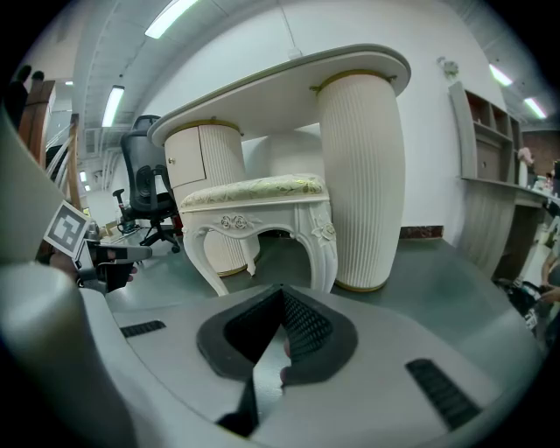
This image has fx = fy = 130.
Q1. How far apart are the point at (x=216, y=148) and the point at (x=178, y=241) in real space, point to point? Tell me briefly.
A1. Somewhere around 110.7 centimetres.

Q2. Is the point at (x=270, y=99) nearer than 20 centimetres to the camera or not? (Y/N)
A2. N.

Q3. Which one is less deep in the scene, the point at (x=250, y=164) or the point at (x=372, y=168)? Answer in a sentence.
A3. The nearer one is the point at (x=372, y=168).

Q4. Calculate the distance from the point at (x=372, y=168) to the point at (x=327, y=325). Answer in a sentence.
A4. My estimate is 40.7 centimetres.

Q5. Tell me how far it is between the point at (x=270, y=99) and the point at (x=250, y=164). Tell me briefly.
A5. Estimated: 54.9 centimetres.

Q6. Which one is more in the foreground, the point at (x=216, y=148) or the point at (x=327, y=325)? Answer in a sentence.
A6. The point at (x=327, y=325) is the nearer one.

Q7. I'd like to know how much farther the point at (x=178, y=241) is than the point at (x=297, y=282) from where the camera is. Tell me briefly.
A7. 56.7 centimetres behind.

